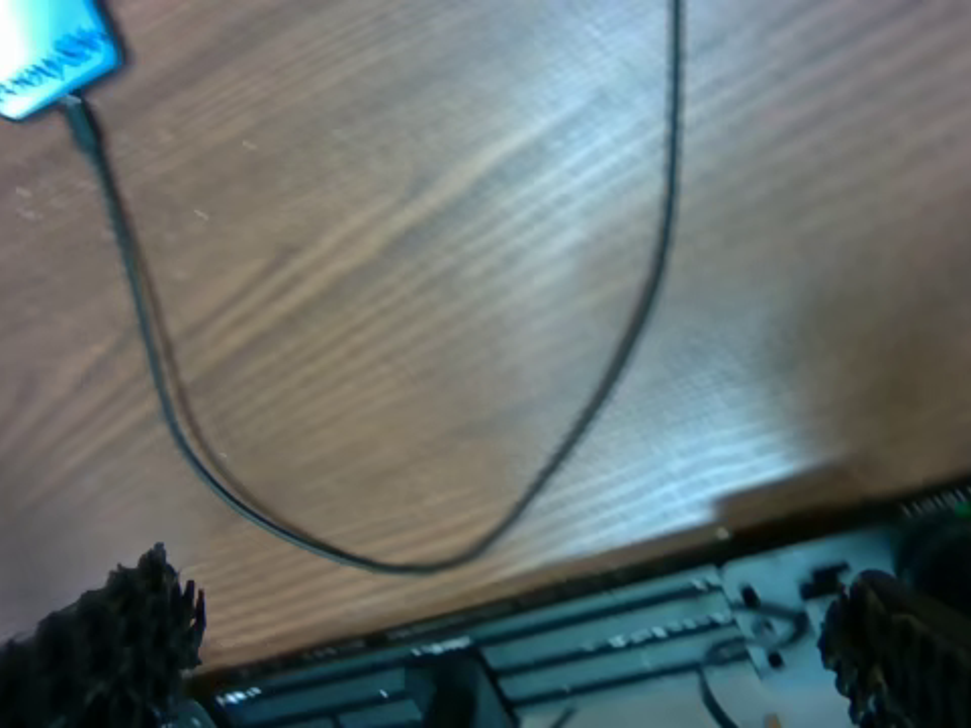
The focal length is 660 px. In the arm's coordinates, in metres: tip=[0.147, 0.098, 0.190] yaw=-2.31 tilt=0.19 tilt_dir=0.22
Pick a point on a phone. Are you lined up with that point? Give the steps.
Phone: pixel (41, 47)
Going straight down, the gripper lands at: (606, 298)
Offset right in the picture ≈ -0.255 m
Offset up in the picture ≈ 0.106 m
Picture right, in the arm's axes = (cos(yaw), sin(yaw)) = (cos(-2.31), sin(-2.31)) = (-0.674, -0.739)
Picture up, in the arm's axes = (-sin(yaw), cos(yaw)) = (0.739, -0.674)
Move = offset right * picture right + offset up * picture up = -0.255 * (-0.674, -0.739) + 0.106 * (0.739, -0.674) = (0.250, 0.117) m
New position = tip + move = (0.147, 0.098) + (0.250, 0.117) = (0.397, 0.215) m
Distance to move = sqrt(0.250^2 + 0.117^2) = 0.276 m
Lined up (within 0.02 m)? 0.276 >= 0.02, so no
